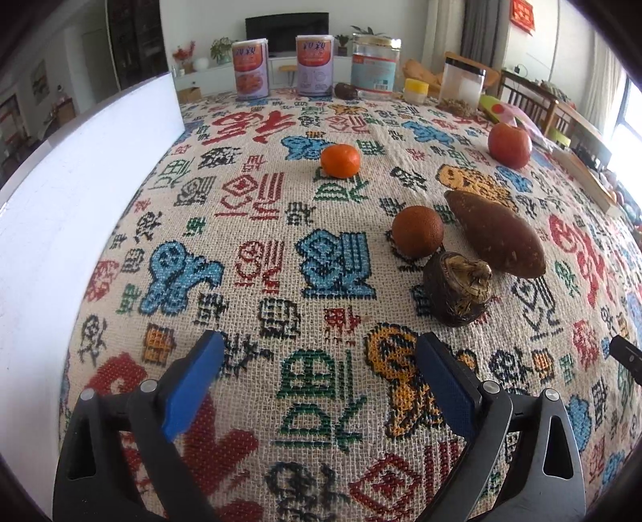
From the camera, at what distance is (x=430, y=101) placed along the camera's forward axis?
0.402m

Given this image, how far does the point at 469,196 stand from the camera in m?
0.148

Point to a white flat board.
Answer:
(80, 192)

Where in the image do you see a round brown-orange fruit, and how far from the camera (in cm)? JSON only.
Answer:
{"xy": [417, 230], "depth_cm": 13.1}

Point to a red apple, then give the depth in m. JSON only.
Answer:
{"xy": [509, 144], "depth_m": 0.217}

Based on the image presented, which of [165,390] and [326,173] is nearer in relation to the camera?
[165,390]

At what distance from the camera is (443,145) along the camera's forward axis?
25.3 cm

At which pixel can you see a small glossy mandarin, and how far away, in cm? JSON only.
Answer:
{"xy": [340, 160], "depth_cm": 18.3}

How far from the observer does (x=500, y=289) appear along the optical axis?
0.131m

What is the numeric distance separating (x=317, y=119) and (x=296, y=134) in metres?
0.059

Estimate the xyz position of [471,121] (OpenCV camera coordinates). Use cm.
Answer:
(29.7, -27.9, 35.1)

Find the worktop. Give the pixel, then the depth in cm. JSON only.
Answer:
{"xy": [257, 256], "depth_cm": 14.7}

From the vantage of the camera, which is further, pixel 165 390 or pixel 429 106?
pixel 429 106

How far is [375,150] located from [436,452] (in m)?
0.253

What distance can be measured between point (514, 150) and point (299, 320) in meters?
0.327

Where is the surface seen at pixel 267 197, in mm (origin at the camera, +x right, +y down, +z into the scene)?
(-38, -52, 182)

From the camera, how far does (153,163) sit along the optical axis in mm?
220

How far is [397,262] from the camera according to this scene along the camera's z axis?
0.145m

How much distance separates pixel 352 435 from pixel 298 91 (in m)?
0.478

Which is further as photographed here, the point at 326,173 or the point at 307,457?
the point at 326,173

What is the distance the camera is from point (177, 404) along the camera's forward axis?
0.208 feet

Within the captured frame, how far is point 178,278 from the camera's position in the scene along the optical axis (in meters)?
0.137
